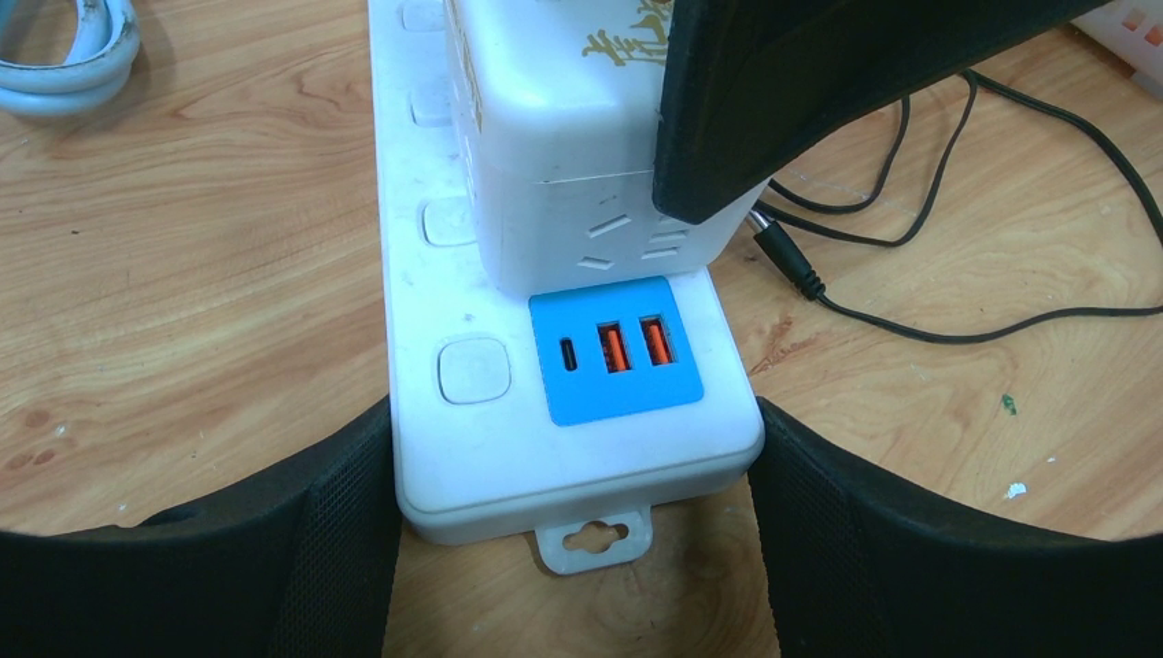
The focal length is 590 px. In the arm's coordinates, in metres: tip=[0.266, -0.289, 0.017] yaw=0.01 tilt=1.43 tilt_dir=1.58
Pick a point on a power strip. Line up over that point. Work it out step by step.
Power strip: at (576, 459)
Where the gripper would land: (589, 408)
Error right in the image ≈ -0.003 m
Error up in the image ≈ -0.022 m
Image right, in the arm's axes = (cos(yaw), sin(yaw)) = (cos(0.01), sin(0.01)) = (1.000, 0.010)
Image up, in the arm's axes = (-sin(yaw), cos(yaw)) = (-0.010, 1.000)
Move = error right · image right + error up · image up = -0.003 · (1.000, 0.010) + (-0.022) · (-0.010, 1.000) = (-0.003, -0.022) m
New position = tip + move = (0.266, -0.289) + (-0.003, -0.022) = (0.263, -0.311) m
Length of the move = √((-0.003)² + (-0.022)²) = 0.022 m
Already lined up (within 0.02 m)? 0.022 ≥ 0.02, so no
